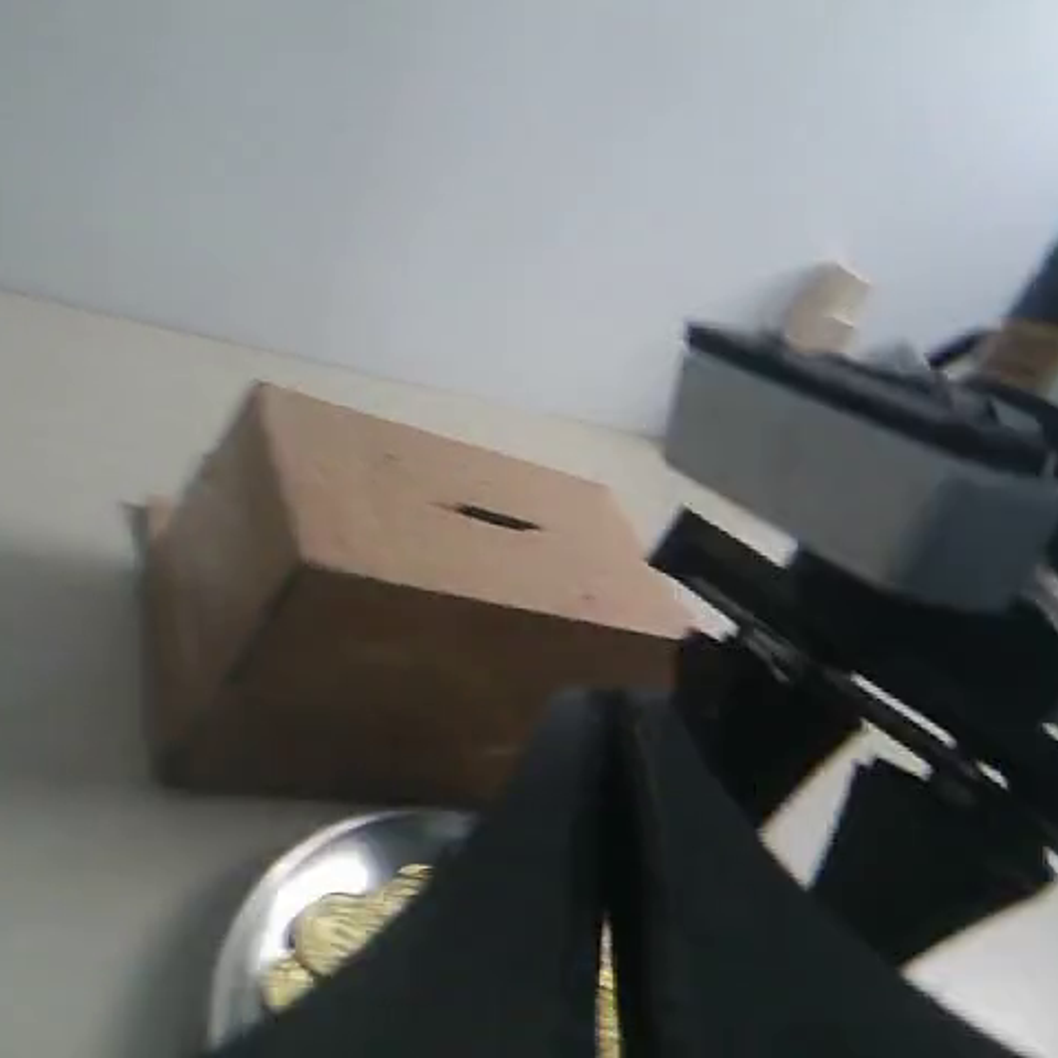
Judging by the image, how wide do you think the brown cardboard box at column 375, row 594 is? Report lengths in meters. It measures about 0.161 m.
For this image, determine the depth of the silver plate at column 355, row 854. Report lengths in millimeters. I'd estimate 401 mm.
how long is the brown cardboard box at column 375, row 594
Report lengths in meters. About 0.232 m.
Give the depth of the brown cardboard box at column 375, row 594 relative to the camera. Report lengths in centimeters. Approximately 38.1 cm.
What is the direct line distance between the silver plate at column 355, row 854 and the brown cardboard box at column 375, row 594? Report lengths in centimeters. The distance is about 10.0 cm.
